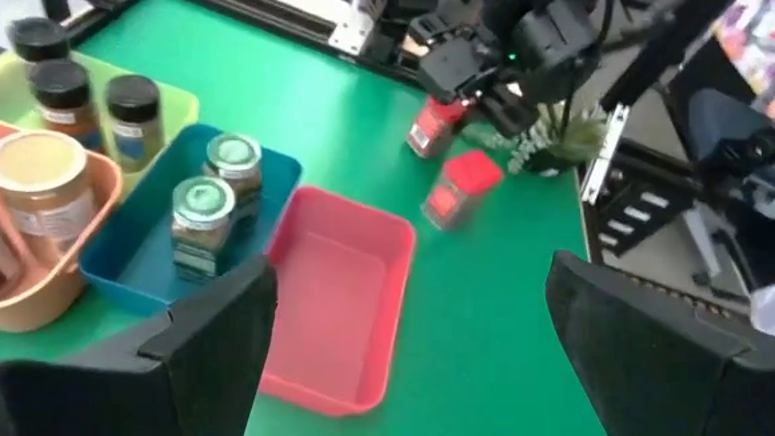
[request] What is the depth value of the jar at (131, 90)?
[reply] 38.5cm
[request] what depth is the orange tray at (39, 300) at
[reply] 30.1cm
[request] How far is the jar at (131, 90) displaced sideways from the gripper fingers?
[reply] 22.6cm left
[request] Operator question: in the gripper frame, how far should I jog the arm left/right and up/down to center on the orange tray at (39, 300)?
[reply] 24.4cm left; 11.3cm down
